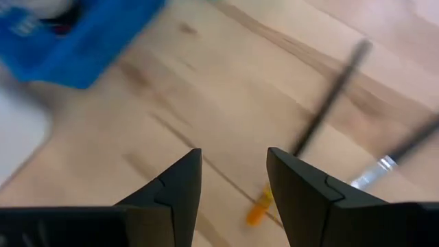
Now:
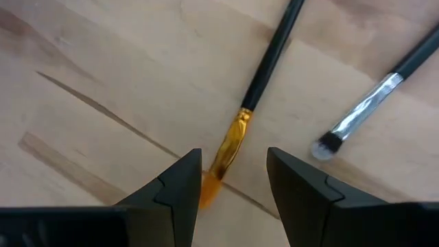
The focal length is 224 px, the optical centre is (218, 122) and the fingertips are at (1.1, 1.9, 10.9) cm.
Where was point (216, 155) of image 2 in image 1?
[264, 191]
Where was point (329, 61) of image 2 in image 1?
[348, 142]
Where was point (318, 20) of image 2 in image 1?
[344, 114]
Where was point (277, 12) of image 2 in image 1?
[317, 103]
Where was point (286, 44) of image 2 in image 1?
[319, 126]
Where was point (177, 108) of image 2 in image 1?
[242, 153]
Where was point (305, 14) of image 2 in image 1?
[335, 108]
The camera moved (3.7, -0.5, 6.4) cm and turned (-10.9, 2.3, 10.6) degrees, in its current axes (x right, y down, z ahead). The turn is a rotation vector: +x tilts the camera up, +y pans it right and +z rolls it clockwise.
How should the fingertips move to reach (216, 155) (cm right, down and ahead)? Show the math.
Same point in image 1: (264, 191)
Lens distortion: small
With the camera's turn undone = (264, 191) rotated by (10.9, -2.3, -10.6) degrees = (261, 138)
Parallax in x = 261 − 216 = 45 px
Pixels from centre = 261 − 218 = 43 px
Depth = (focal length × move right − pixels from centre × move ahead) / parallax = (224 × 3.7 − 43 × 6.4) / 45 = (828.8 − 275.2) / 45 = 553.6 / 45 = 12.3 cm
Right of the camera = (x − centre x) × depth / focal length = (216 − 218) × 12.3 / 224 = -0.1 cm
Down from the camera = (y − centre y) × depth / focal length = (155 − 122) × 12.3 / 224 = 1.8 cm
Offset = (right, down, depth) − fingertips = (-0.1, 1.8, 12.3) − (1.1, 1.9, 10.9) = (-1.2, -0.1, 1.4) cm
Is that point where the fingertips would close? maybe
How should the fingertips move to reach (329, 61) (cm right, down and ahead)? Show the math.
Same point in image 1: (348, 142)
Lens distortion: small, but the point shifts too little to triangulate reliably
Estimated depth ≈ 12.1 cm
Right of the camera = (x − centre x) × depth / focal length = (329 − 218) × 12.1 / 224 = 6.0 cm
Down from the camera = (y − centre y) × depth / focal length = (61 − 122) × 12.1 / 224 = -3.3 cm
Offset = (right, down, depth) − fingertips = (6.0, -3.3, 12.1) − (1.1, 1.9, 10.9) = (4.9, -5.2, 1.2) cm
Is that point where the fingertips would close? no
